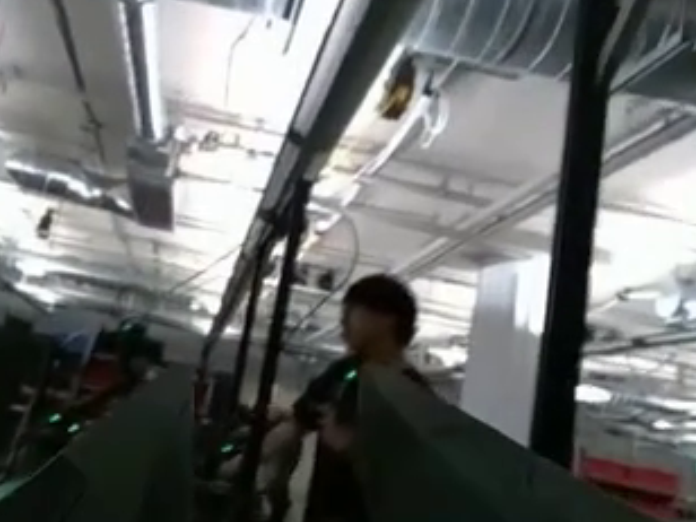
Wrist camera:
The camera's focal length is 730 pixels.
Prompt: Estimate how far the spot at pixel (389, 328) lies from the spot at pixel (462, 466) in the physical scene.
Response: Roughly 196 cm

Prompt: Depth of the spot at pixel (389, 328) from the viewer?
Response: Roughly 202 cm

Prompt: How much further from the lens than the spot at pixel (462, 466) is the spot at pixel (218, 498)?
Response: Roughly 60 cm

